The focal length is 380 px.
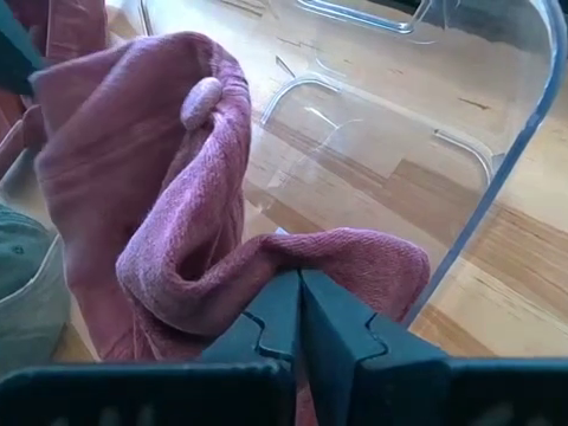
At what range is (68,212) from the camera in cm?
12.8

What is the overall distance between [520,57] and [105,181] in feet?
0.630

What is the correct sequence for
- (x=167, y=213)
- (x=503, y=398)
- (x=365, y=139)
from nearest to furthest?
(x=503, y=398) → (x=167, y=213) → (x=365, y=139)

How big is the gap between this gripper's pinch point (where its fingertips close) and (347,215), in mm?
108

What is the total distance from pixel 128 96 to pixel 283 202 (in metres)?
0.126

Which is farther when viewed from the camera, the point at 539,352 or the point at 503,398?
the point at 539,352

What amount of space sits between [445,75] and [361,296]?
0.148m

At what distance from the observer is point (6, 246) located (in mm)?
286

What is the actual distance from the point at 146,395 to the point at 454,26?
22.8 cm

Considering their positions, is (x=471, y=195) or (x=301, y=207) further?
(x=301, y=207)

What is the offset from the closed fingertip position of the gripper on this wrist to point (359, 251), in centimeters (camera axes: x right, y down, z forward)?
(1.5, -0.8, -0.5)

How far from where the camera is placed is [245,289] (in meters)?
0.100

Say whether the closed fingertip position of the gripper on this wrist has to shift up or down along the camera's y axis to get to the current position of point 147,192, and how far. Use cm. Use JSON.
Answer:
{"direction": "up", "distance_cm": 2.6}

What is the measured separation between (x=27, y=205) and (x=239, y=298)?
1.291 ft

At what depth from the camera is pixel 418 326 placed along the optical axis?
185 millimetres

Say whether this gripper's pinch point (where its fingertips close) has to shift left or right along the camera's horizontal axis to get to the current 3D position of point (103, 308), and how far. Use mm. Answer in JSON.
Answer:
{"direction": "left", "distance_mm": 69}

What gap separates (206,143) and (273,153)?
13.8cm

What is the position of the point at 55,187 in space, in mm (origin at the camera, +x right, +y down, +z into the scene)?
(-78, -9, 126)

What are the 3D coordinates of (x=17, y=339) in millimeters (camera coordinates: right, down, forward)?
(-206, 97, 284)

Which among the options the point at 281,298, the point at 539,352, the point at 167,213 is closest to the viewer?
the point at 281,298

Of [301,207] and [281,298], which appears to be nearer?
[281,298]

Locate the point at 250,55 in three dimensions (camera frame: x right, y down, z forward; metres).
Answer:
(-0.024, -0.113, 0.272)

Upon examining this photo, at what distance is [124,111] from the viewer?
0.413ft

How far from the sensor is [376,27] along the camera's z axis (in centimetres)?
22.6

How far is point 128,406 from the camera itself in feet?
0.112

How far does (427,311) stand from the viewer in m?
0.184

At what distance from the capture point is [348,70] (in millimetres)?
230
